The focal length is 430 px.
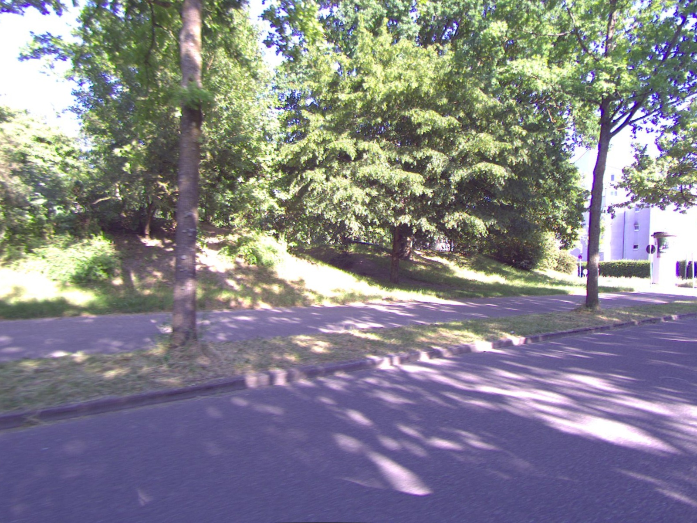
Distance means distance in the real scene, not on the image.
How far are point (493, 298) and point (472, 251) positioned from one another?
16.2 meters

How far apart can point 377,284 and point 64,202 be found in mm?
10887

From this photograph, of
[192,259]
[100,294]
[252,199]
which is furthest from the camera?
[252,199]

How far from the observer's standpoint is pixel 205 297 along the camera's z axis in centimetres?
1123

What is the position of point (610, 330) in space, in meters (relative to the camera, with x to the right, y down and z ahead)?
(6.38, 1.62, 10.82)

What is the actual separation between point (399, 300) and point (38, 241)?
1072 cm

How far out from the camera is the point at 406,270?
22.5 metres

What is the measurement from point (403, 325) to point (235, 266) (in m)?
6.29

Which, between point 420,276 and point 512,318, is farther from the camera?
point 420,276

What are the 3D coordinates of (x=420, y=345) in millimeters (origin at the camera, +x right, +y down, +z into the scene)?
(1249, 1416, 7575)

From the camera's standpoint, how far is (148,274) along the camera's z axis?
1174cm

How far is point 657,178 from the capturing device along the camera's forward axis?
20113mm

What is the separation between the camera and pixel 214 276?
40.7ft

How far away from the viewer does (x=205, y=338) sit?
7.26 meters

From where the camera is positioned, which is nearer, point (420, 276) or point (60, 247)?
point (60, 247)

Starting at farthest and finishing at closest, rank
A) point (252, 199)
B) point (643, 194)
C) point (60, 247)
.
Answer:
1. point (643, 194)
2. point (252, 199)
3. point (60, 247)

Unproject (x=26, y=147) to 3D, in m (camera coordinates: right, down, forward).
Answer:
(-12.57, -4.30, 16.11)

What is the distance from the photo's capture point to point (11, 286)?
31.7 ft

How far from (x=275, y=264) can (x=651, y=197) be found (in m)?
23.9

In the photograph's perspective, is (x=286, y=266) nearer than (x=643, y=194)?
Yes

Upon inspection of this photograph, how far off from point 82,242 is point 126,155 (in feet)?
8.38

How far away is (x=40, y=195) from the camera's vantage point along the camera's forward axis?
11811 millimetres

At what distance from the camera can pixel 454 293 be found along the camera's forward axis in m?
17.1
